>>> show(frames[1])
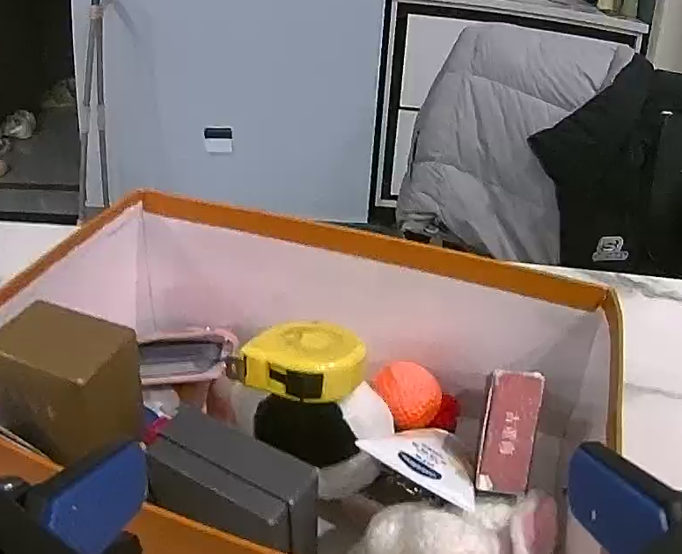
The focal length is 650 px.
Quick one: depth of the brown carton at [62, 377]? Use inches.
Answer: 9.6
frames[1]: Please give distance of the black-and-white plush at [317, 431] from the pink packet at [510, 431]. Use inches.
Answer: 3.4
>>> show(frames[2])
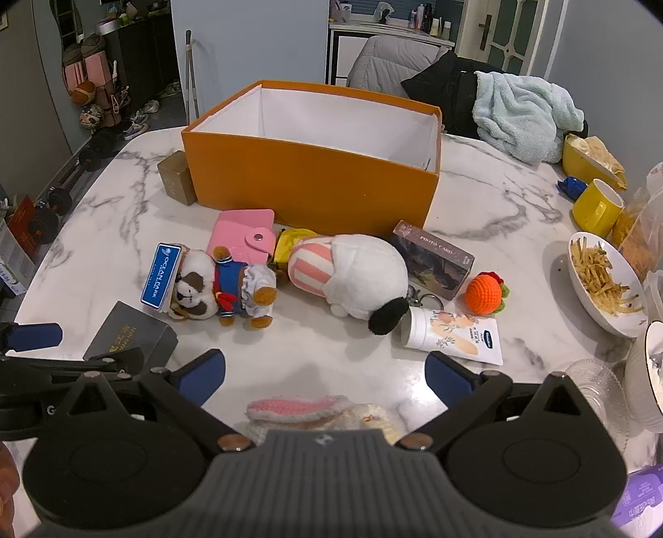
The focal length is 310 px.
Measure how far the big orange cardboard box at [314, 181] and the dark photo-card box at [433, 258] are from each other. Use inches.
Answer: 5.7
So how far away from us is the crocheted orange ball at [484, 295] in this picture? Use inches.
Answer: 11.4
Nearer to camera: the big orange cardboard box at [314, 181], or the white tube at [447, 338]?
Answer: white tube
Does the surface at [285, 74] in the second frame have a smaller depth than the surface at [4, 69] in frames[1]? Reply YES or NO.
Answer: YES
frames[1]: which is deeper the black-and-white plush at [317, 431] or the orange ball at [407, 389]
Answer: orange ball
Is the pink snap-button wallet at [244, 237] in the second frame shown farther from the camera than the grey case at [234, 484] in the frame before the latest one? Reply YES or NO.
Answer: YES
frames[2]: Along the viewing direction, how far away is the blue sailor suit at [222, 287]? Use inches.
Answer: 10.5
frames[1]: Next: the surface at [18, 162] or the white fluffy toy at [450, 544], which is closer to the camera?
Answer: white fluffy toy at [450, 544]
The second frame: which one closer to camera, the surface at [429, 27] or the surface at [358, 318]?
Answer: surface at [358, 318]
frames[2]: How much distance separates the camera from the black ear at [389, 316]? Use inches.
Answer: 10.2
